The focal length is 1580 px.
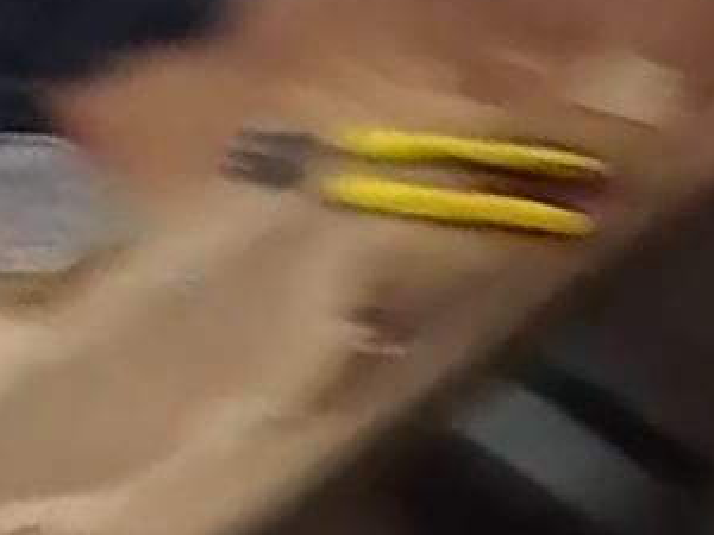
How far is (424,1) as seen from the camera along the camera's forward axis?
0.805 metres

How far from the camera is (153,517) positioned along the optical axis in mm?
606

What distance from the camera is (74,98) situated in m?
0.761

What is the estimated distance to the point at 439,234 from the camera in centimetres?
69.7

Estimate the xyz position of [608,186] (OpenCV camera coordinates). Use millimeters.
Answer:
(110, -35, 702)

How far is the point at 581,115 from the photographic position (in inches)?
29.01

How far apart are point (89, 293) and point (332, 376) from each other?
0.112 m

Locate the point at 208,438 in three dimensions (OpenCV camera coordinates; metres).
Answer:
(-0.058, 0.067, 0.614)

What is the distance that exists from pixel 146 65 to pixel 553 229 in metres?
0.219

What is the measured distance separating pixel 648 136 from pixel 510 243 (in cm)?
9.5

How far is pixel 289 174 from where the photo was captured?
71.3cm

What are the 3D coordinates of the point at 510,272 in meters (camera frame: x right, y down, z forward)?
(0.067, 0.002, 0.696)

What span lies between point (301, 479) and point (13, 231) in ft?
0.562

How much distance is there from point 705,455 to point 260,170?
2.164 ft

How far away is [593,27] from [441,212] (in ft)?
0.457

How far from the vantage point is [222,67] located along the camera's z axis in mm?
770

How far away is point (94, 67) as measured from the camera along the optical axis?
77.8 cm

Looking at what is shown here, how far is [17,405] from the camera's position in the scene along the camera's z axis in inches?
24.35
